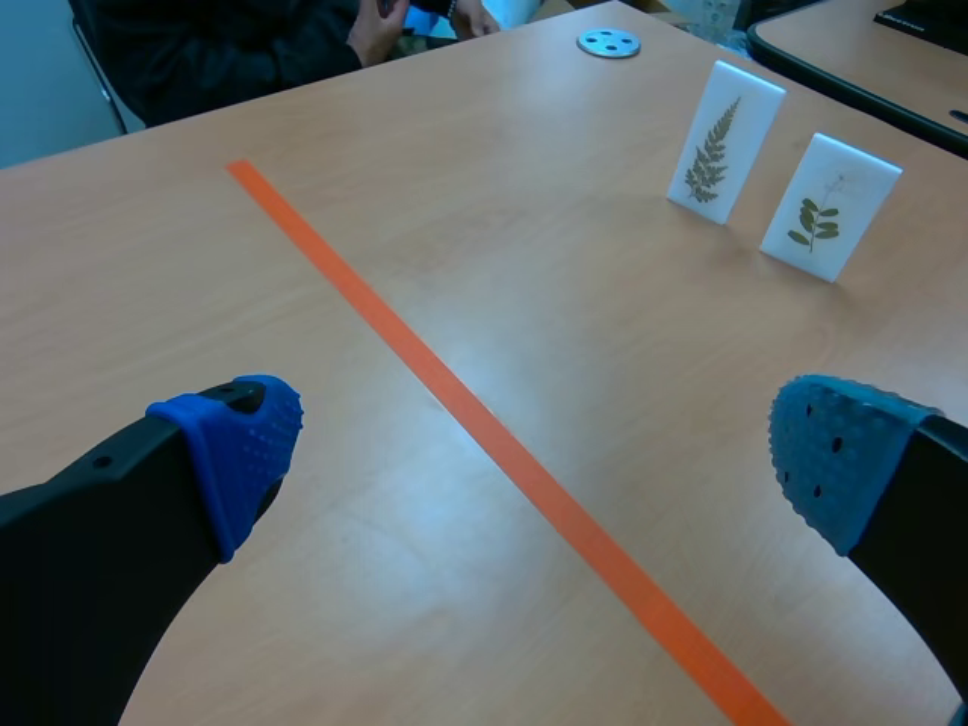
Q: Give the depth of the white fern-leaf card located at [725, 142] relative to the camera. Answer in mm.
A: 455 mm.
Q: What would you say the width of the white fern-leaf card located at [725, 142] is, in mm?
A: 55 mm.
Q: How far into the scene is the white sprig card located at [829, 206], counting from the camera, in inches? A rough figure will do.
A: 17 in.
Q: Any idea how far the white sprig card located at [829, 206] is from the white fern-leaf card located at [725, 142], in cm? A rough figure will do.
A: 9 cm.
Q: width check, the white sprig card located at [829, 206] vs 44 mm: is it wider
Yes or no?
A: Yes.
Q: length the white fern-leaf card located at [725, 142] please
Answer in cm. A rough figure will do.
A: 11 cm.
